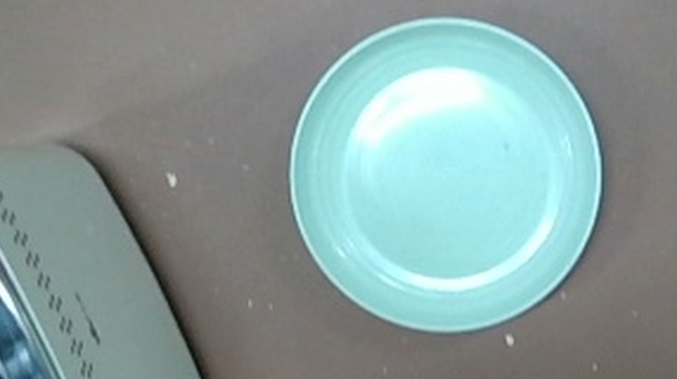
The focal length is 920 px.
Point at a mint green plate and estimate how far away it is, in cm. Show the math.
Pixel: (446, 157)
Edges: (446, 20), (446, 330)
Apparent span = 330 - 20 = 310 px
True span ≈ 19.9 cm
Depth = focal length · true span / apparent span = 920 · 19.9 / 310 = 59.1 cm
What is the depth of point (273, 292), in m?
0.626
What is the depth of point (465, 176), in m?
0.598
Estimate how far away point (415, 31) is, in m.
0.582
